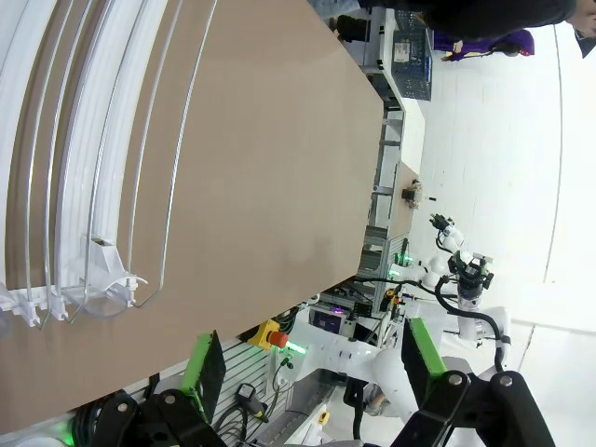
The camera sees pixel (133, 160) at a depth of 295 mm.
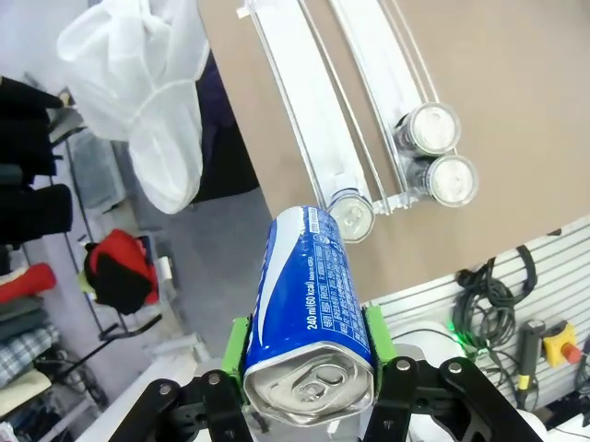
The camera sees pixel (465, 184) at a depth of 319 mm.
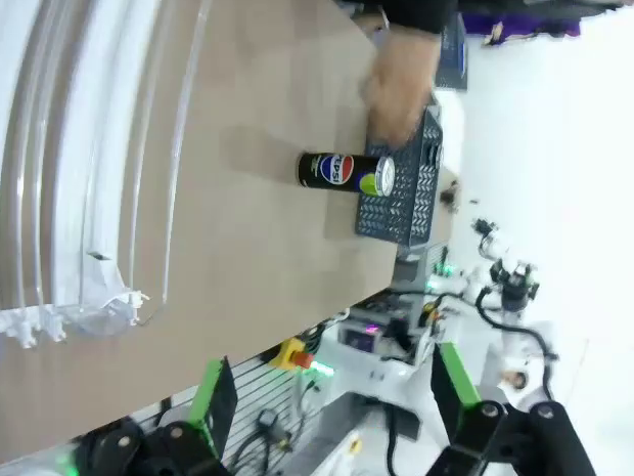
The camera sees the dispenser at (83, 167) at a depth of 256 mm.
